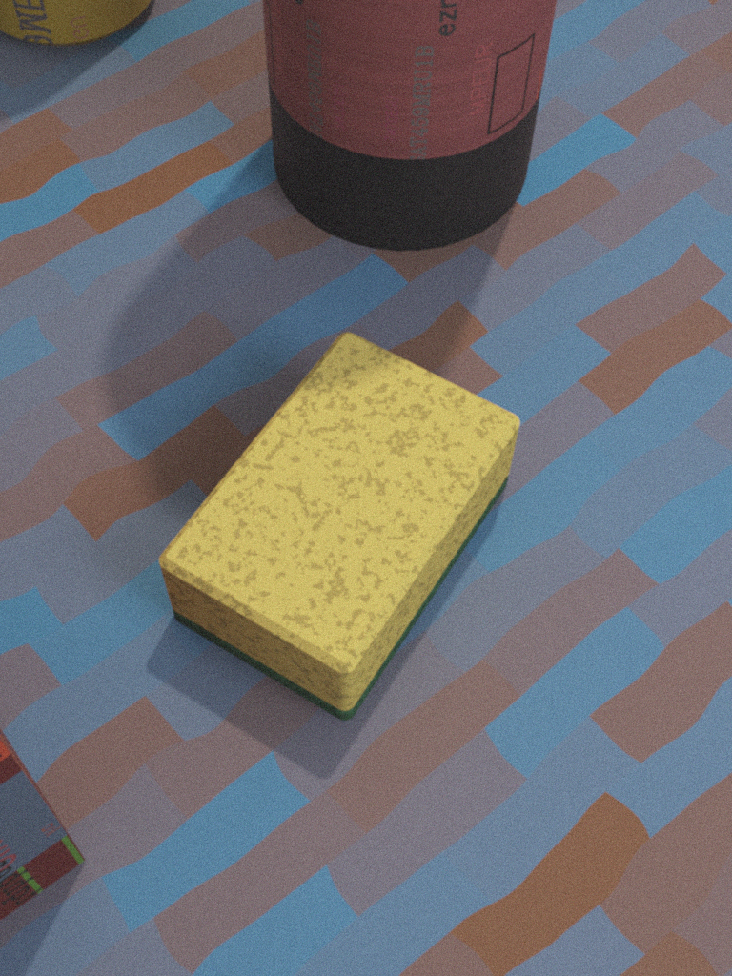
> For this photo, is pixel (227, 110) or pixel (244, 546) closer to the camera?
pixel (244, 546)
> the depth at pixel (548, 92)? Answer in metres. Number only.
0.439
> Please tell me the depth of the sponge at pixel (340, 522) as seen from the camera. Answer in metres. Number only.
0.305
